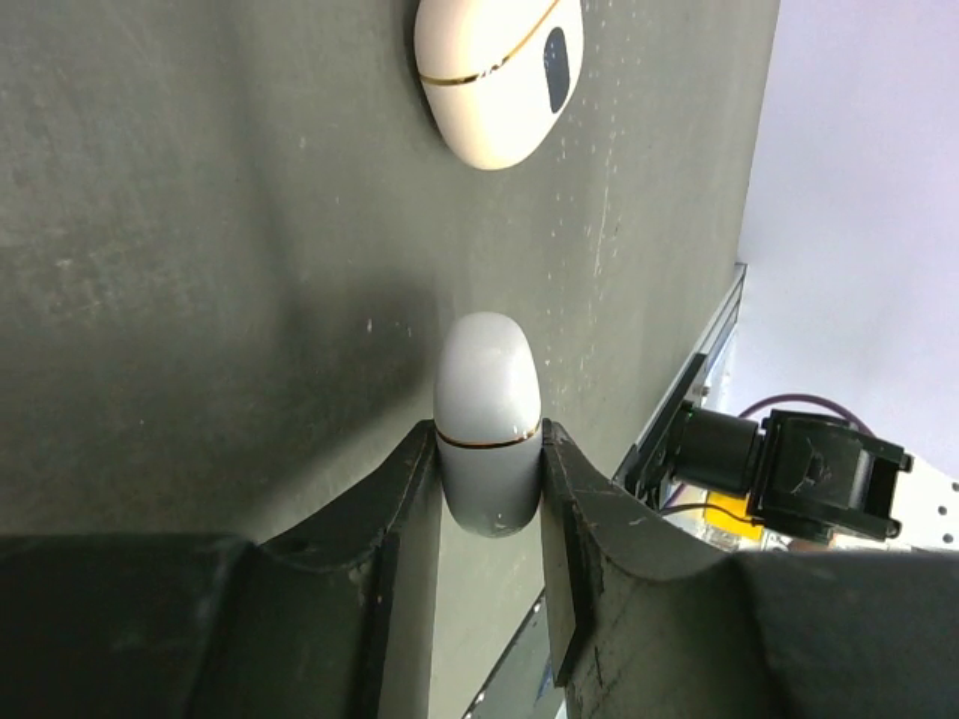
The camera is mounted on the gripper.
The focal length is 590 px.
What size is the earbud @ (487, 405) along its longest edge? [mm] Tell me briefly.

Somewhere around 50 mm.

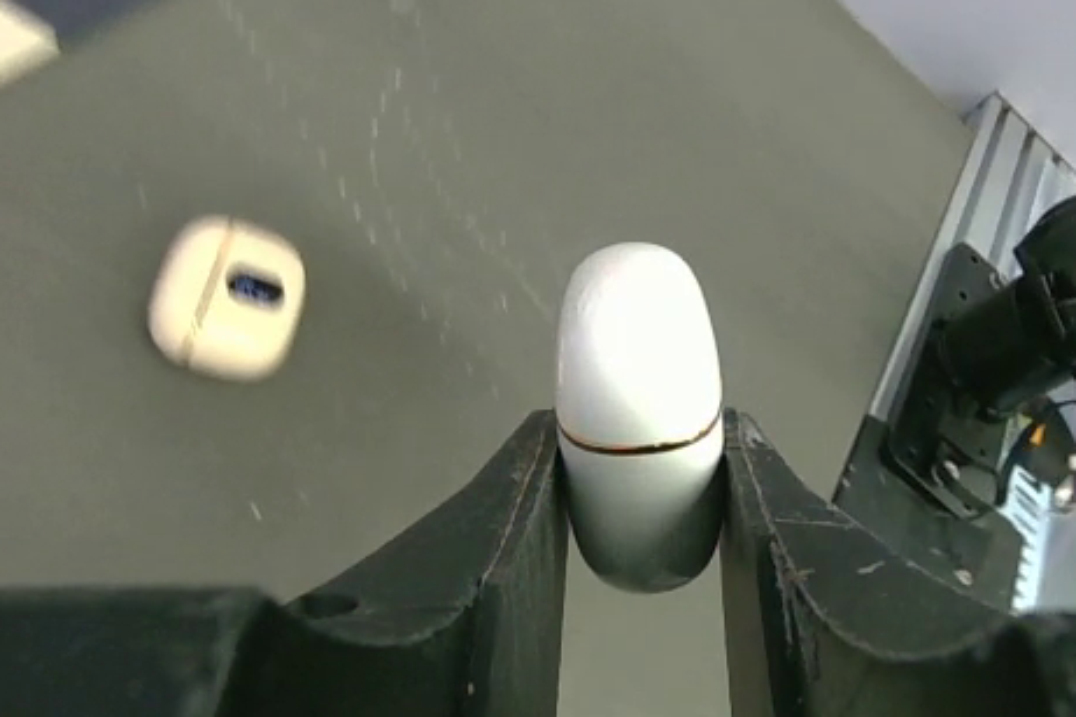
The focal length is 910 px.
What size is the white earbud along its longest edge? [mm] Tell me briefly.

Somewhere around 49 mm.

